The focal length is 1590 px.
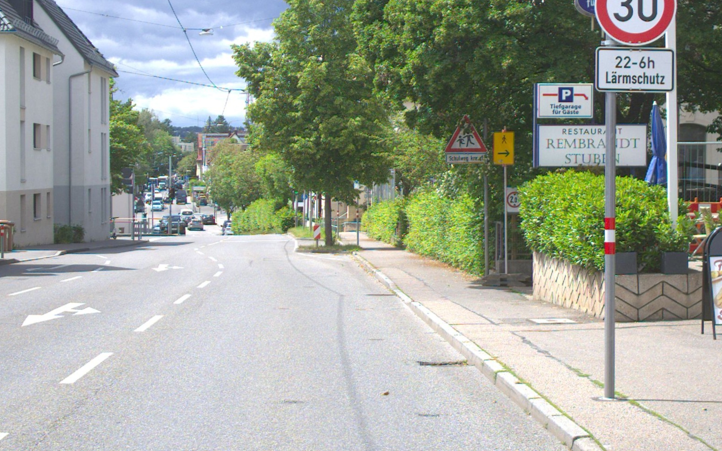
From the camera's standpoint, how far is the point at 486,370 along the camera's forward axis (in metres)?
15.7

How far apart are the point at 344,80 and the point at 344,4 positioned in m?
2.89

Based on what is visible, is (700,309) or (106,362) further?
(700,309)

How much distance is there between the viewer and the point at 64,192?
224 feet

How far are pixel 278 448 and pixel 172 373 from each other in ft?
15.5

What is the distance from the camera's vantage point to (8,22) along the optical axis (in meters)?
57.6

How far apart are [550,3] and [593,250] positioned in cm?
768

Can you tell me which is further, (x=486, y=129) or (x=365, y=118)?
(x=365, y=118)

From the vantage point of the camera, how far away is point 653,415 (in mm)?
11292

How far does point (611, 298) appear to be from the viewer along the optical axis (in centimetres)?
2054

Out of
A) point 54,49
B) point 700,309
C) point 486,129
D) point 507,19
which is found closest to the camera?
point 700,309

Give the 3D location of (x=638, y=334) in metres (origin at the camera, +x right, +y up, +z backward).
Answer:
(3.12, -1.22, -17.95)

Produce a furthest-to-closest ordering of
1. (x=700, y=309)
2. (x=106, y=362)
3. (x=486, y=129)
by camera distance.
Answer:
1. (x=486, y=129)
2. (x=700, y=309)
3. (x=106, y=362)

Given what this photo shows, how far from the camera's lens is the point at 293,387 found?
1386cm

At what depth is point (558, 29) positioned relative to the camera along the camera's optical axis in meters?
28.2

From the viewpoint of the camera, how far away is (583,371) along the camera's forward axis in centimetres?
1440

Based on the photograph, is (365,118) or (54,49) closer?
(365,118)

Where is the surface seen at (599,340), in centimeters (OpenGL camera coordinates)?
(261, -125, -1748)

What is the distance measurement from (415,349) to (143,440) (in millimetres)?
7553

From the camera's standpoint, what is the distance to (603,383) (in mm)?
13454

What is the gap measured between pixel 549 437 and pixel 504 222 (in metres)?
20.9

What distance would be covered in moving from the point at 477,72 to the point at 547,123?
106 inches

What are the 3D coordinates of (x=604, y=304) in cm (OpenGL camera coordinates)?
(319, -102, -2090)
